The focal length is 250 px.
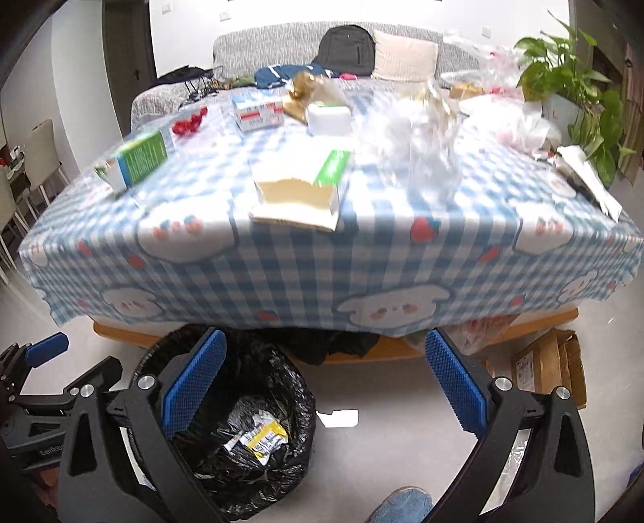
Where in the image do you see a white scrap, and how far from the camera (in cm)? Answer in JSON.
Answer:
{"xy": [338, 419], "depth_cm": 45.3}

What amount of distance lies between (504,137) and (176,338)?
643 mm

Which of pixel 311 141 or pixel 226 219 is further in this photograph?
pixel 311 141

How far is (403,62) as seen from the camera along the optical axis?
1107 millimetres

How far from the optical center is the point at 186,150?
0.287 meters

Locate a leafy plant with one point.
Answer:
(571, 84)

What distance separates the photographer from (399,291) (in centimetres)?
22.9

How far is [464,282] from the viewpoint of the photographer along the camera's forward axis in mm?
225

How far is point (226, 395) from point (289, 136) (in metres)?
0.498

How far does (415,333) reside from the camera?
384mm

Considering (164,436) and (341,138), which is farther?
(341,138)

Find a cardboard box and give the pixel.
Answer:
[547,369]

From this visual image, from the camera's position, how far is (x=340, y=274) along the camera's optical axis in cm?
21.1

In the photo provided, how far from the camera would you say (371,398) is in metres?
0.485

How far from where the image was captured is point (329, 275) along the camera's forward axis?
0.698ft

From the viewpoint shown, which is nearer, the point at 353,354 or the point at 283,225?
the point at 283,225

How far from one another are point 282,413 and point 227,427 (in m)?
0.141

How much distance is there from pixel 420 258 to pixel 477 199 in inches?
3.09

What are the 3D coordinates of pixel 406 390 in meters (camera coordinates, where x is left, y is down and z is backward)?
(-0.179, 0.294, -0.493)

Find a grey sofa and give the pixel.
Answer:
(273, 48)

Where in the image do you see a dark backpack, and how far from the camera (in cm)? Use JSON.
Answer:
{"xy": [345, 50], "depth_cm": 110.4}

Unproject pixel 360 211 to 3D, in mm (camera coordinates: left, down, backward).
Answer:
(-23, -36, -173)
